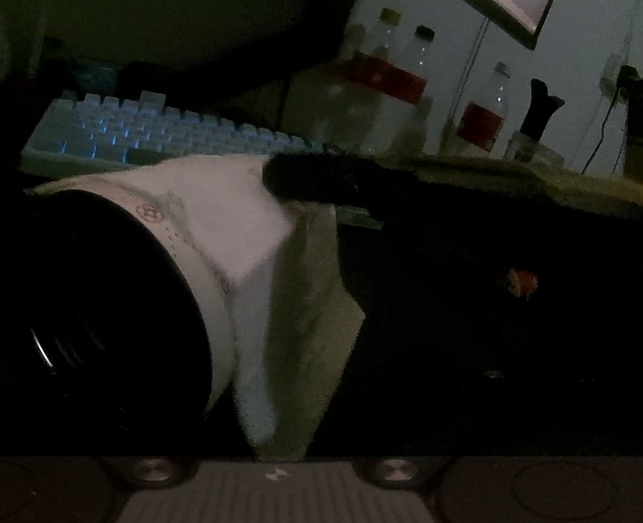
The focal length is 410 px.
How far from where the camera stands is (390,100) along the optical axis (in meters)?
0.684

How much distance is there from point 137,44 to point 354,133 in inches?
15.31

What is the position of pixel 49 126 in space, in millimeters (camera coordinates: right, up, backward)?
(-216, 108, -266)

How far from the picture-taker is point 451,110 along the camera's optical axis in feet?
2.446

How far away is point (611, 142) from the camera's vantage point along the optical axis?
1.023 metres

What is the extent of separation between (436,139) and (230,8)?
462 millimetres

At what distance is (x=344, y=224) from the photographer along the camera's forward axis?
1.290 ft

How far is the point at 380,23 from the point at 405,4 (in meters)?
0.075

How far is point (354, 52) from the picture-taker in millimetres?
588

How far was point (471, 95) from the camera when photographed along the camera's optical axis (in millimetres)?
742

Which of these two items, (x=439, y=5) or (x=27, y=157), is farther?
(x=439, y=5)

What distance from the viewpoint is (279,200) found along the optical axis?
0.152 metres

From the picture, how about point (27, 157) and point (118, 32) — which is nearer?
point (27, 157)

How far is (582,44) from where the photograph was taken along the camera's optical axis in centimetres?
78.4

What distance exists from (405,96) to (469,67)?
21.8 centimetres

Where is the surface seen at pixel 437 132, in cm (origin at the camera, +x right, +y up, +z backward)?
(23.1, 24.8, -76.3)

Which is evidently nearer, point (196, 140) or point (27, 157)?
point (27, 157)

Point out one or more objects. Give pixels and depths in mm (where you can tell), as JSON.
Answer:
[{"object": "pale cloth", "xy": [236, 233]}, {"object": "bottles", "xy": [396, 89], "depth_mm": 599}, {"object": "keyboard", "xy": [147, 133], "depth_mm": 316}, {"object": "container", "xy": [69, 310]}]
